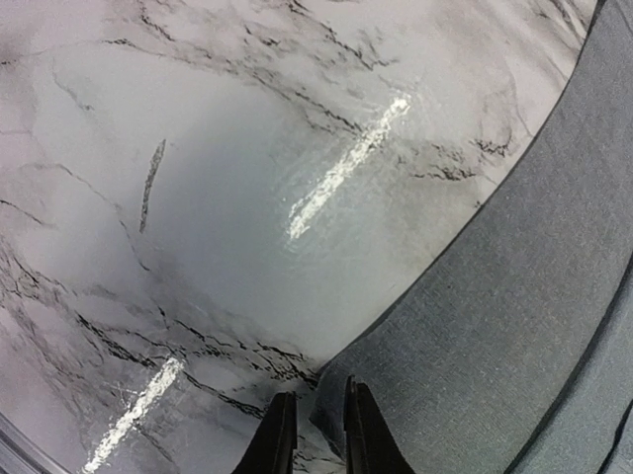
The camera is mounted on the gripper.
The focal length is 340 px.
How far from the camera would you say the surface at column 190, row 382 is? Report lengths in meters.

0.098

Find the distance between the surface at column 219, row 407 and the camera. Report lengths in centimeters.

10.0

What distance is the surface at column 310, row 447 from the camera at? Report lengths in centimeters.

10.6

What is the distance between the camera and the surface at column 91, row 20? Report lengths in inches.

3.4

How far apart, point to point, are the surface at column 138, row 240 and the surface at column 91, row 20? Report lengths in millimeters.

81

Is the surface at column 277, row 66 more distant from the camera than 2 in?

yes

